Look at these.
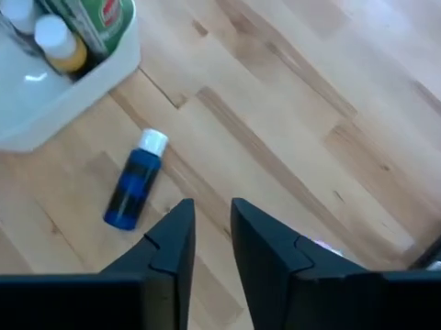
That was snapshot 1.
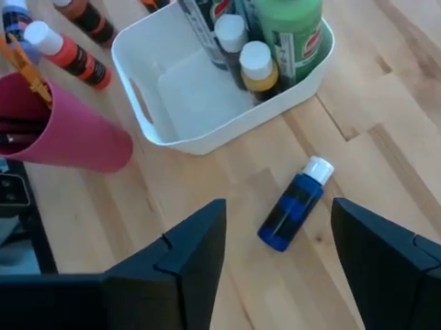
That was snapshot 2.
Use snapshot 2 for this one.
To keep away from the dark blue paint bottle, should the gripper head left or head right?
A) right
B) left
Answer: B)
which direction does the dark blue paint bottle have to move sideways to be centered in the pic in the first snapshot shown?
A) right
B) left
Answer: A)
